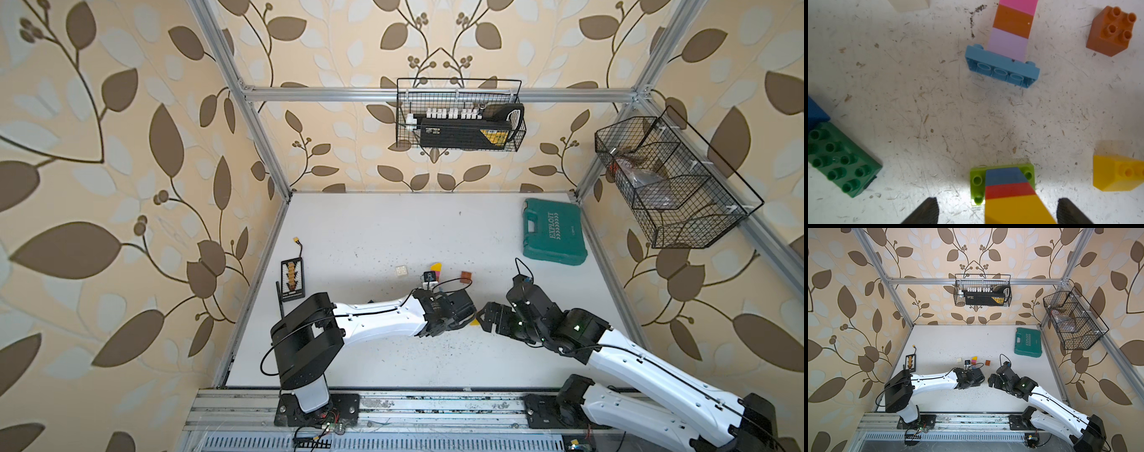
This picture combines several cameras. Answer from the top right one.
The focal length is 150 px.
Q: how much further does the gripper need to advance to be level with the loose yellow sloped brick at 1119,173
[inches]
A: ~1.4 inches.
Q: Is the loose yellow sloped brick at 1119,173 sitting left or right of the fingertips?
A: Right.
